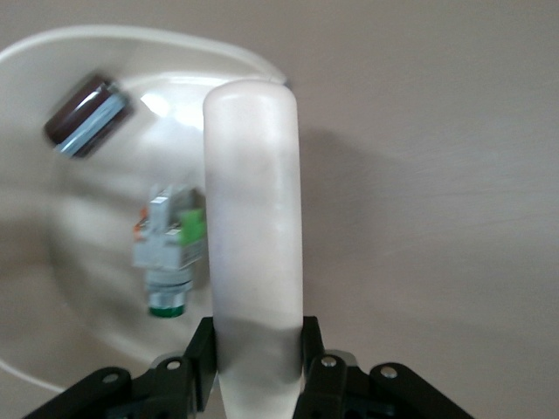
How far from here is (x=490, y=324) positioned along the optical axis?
21.3 centimetres

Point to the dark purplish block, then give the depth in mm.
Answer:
(86, 115), 217 mm

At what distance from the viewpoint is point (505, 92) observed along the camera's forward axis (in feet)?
0.653

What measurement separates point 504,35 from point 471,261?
5.35 inches

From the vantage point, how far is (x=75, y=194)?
0.802 ft

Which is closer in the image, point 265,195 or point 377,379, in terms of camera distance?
point 377,379

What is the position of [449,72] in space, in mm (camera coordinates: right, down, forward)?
(101, -83, 202)

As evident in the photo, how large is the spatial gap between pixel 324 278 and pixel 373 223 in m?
0.048

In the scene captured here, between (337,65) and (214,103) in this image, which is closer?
(214,103)

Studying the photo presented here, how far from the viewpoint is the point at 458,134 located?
20.5 centimetres

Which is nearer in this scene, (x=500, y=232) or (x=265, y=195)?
(x=265, y=195)

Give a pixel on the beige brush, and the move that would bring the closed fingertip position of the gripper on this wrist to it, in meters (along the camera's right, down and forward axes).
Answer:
(253, 218), offset (0.000, -0.057, -0.033)

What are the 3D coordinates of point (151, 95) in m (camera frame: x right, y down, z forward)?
(-0.088, -0.078, 0.228)

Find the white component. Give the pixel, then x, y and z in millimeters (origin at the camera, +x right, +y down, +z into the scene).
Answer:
(169, 249), at (-68, 23, 205)

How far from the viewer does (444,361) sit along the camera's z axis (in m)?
0.220

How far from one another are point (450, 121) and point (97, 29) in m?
0.207

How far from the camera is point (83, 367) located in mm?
241

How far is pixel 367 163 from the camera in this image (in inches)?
8.44

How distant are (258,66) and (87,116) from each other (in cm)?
11.5

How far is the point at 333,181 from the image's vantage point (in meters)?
0.218
